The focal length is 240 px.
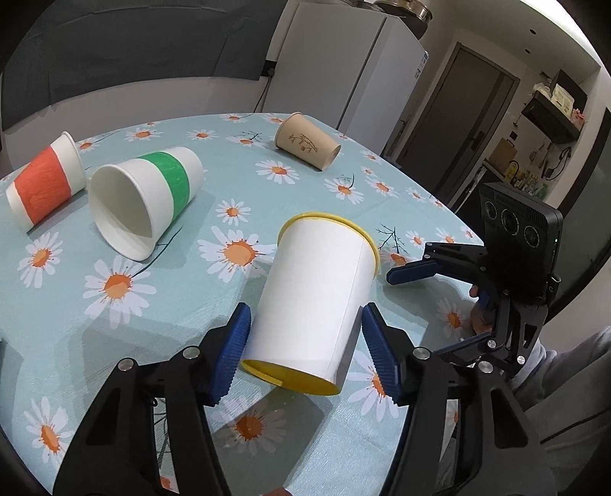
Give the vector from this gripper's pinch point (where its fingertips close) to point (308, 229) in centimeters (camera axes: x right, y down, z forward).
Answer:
(0.2, -4.6, 0.4)

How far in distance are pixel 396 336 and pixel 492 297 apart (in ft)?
0.47

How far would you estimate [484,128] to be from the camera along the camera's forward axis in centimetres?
186.3

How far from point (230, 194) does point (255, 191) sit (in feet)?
0.10

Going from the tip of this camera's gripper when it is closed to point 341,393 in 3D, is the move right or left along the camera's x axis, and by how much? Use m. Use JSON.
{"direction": "right", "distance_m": 0.025}

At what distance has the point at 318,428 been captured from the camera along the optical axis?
0.11 metres

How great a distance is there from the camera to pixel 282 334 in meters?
0.10

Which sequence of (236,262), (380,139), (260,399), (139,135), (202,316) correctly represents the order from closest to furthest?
(260,399), (202,316), (236,262), (139,135), (380,139)

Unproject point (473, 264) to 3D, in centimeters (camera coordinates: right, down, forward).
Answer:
(16.5, 1.6, 18.7)

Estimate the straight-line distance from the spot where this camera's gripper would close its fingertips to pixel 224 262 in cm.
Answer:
8.3

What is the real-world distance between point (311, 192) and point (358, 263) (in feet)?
0.61

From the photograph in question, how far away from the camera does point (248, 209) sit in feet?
0.76

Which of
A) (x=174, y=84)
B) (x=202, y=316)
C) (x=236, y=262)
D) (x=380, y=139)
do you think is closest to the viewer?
(x=202, y=316)

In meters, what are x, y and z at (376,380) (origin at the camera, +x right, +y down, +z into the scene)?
(0.053, 0.097, 0.149)

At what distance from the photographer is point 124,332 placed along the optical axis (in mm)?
110

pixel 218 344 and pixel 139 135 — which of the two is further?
pixel 139 135

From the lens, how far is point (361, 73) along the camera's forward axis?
66.6 centimetres

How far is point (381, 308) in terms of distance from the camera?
0.20 metres

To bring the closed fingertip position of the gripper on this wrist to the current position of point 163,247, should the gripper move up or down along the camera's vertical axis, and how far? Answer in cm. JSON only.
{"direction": "up", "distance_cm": 3.6}

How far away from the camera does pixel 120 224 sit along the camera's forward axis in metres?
0.15

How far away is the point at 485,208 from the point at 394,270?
0.11 metres

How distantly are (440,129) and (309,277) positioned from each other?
3.09 meters

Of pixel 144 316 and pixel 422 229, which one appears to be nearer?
pixel 144 316

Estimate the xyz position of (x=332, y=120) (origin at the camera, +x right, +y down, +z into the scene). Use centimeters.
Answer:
(10.7, -50.8, 82.8)

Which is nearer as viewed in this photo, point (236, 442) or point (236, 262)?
point (236, 442)

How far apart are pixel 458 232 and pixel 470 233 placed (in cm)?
7.2

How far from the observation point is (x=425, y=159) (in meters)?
2.57
